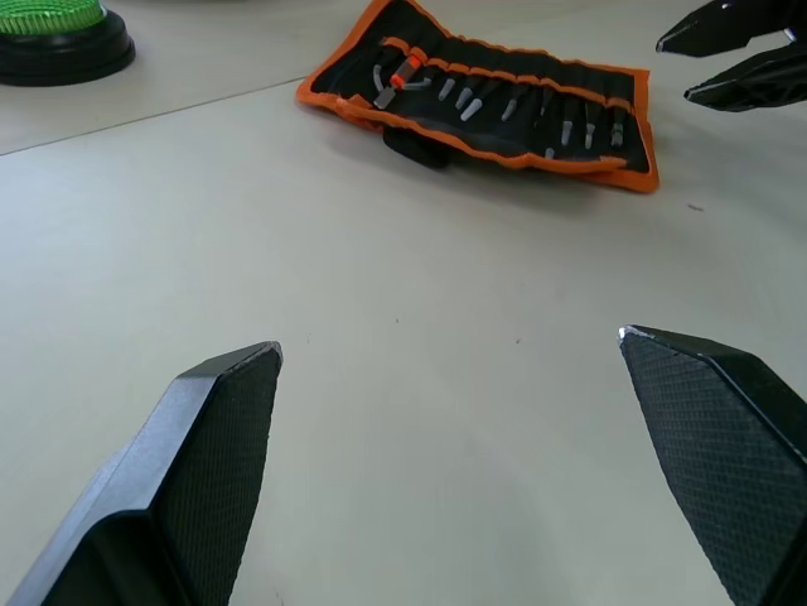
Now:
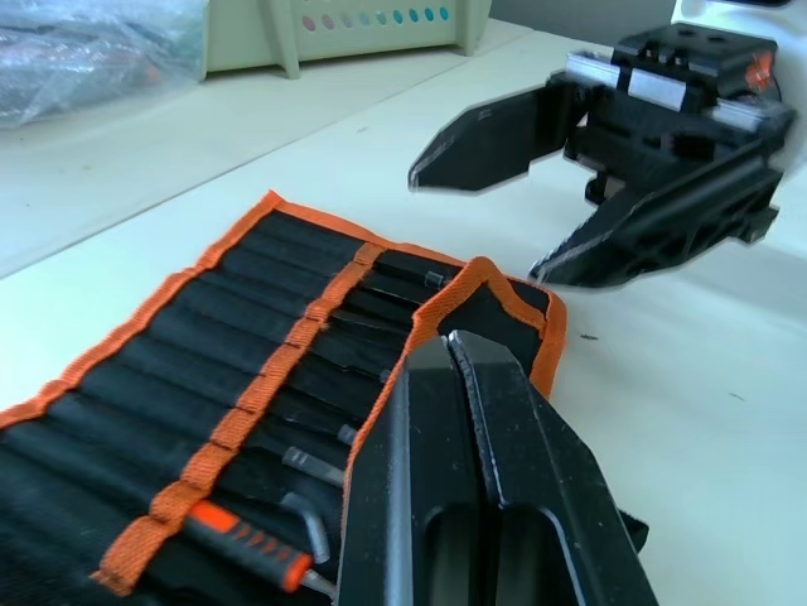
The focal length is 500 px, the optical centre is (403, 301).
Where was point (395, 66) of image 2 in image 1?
out of view
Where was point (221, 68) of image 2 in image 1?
out of view
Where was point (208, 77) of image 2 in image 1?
out of view
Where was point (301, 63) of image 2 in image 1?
out of view
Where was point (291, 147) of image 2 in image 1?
hidden
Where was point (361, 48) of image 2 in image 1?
out of view
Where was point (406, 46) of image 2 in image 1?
out of view
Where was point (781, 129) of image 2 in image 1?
out of view
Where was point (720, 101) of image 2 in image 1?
out of view
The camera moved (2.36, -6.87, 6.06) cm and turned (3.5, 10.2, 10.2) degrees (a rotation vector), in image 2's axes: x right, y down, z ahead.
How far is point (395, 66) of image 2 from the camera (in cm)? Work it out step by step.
Match in image 1: out of view, so can't triangulate
Depth by eye ≈ 51.2 cm
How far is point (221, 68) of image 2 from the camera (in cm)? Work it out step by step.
Match in image 1: out of view, so can't triangulate
Depth by eye ≈ 42.6 cm
